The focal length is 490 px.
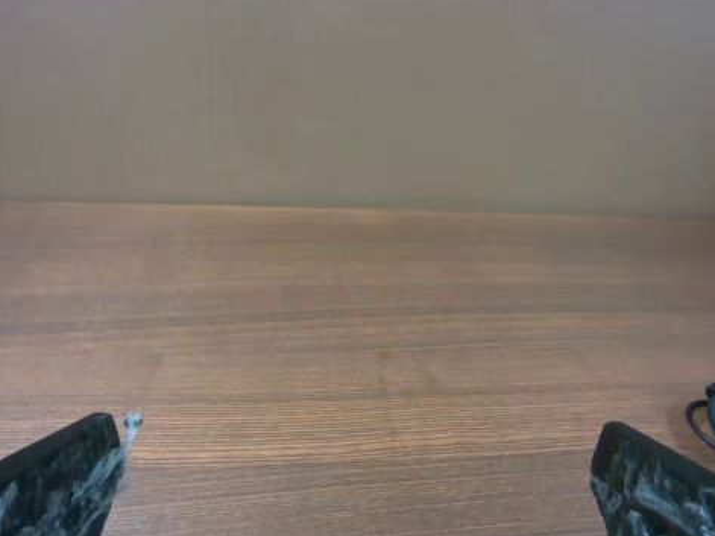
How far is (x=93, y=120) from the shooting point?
54.9 cm

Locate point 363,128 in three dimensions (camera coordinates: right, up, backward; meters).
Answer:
(0.007, 0.166, -0.586)

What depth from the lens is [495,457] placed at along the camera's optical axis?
0.308 m

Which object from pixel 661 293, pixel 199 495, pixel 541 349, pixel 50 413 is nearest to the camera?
pixel 199 495

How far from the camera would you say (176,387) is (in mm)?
338

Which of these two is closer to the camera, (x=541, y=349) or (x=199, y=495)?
(x=199, y=495)

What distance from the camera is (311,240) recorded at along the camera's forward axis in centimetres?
54.0

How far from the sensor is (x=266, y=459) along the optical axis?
0.967 ft

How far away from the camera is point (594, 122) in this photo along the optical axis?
61.1 centimetres

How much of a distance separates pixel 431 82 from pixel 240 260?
0.298 metres

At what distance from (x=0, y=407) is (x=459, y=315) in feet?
1.133

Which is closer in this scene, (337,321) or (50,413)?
(50,413)

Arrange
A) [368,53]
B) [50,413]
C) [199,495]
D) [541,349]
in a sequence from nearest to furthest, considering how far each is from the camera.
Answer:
[199,495] → [50,413] → [541,349] → [368,53]

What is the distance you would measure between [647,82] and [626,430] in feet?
2.111

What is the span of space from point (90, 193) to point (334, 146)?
0.298 m

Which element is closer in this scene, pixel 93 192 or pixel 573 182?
pixel 93 192

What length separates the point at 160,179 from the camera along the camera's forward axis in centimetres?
59.2

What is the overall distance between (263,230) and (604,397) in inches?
14.69

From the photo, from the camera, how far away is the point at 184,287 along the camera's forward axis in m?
0.446

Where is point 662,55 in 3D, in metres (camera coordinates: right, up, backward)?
(0.364, 0.253, -0.576)

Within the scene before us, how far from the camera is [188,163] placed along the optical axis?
1.920 ft

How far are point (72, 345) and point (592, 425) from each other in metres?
0.381

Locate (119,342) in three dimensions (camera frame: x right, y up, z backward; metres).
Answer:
(-0.181, -0.056, -0.374)
